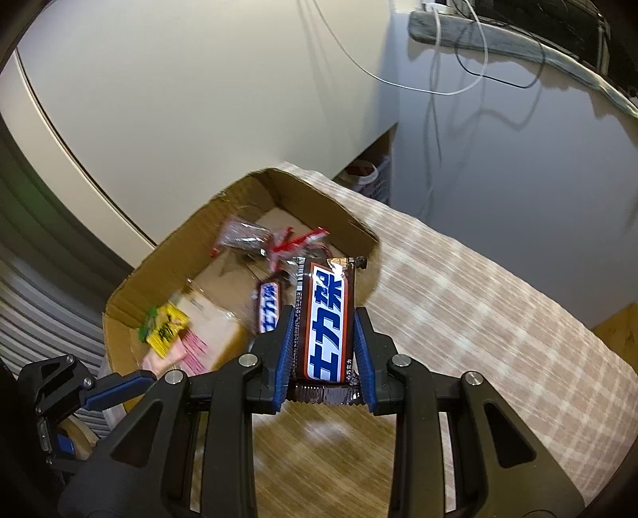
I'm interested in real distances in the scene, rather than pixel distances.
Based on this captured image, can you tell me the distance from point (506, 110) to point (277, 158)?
1.622ft

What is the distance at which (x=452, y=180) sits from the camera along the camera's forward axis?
1.992ft

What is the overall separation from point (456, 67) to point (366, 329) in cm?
57.1

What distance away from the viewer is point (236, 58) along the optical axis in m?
0.22

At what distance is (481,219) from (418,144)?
0.958 ft

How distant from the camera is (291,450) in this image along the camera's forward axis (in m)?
0.15

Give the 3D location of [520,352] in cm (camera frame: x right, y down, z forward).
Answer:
(18.0, 9.0, 15.3)

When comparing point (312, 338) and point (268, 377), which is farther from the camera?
point (312, 338)

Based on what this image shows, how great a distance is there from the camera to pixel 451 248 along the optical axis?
22.3 cm

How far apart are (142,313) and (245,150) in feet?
0.84

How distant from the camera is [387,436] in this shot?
14.8 cm

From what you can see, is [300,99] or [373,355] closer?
[373,355]

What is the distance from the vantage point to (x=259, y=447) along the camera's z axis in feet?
0.51

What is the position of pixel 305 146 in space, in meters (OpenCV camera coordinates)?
(-0.027, -0.183, 0.400)

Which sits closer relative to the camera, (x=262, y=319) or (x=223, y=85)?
(x=262, y=319)

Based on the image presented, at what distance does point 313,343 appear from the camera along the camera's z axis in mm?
101

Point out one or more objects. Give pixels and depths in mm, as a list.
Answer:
- chocolate bar (327,322): 106 mm

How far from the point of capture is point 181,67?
17.9 cm
